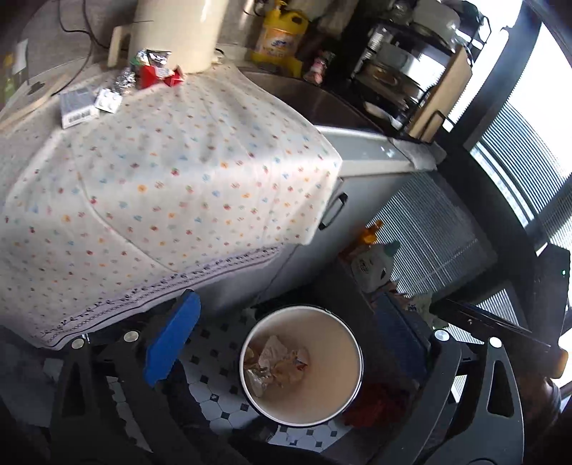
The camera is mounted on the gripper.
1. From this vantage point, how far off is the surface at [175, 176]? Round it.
The depth is 19 centimetres.
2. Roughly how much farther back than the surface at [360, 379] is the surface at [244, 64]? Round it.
Roughly 18 centimetres.
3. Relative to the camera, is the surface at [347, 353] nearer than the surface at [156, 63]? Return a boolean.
False
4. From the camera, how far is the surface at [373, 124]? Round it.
About 51 centimetres.
